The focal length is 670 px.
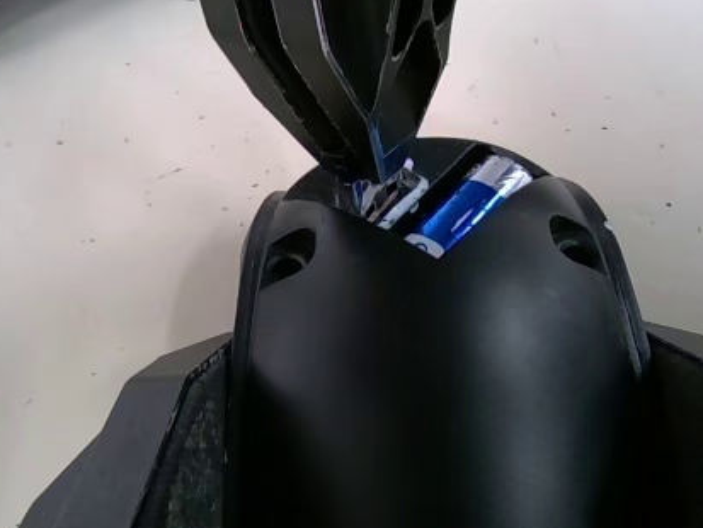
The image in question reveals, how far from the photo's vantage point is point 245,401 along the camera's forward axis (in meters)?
0.087

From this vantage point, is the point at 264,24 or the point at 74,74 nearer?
the point at 264,24

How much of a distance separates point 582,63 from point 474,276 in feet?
0.294

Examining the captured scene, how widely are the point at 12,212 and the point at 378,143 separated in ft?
0.265

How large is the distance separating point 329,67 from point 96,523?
55mm

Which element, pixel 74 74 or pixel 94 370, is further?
pixel 74 74

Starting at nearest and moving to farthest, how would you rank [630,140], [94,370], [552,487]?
[552,487] < [94,370] < [630,140]

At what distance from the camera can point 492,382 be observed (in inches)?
3.15

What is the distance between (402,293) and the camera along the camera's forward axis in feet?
0.288

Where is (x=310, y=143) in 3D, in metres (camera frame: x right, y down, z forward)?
(-0.006, -0.018, 0.103)

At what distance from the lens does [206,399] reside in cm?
8.0

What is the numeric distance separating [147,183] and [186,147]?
0.039ft

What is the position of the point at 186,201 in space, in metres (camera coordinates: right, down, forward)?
(-0.033, -0.012, 0.135)

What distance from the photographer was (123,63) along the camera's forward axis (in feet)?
0.522

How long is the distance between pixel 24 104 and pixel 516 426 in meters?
0.133

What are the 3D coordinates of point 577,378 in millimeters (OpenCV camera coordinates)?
(28, 14, 81)

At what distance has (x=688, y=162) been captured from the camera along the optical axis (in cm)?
13.7

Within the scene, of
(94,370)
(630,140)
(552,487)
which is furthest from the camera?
(630,140)

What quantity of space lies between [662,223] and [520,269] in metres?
0.054

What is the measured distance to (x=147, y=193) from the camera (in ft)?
0.448

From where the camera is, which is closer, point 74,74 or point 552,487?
point 552,487

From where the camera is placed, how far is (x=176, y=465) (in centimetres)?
6.6

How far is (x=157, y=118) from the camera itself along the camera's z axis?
14.8 cm
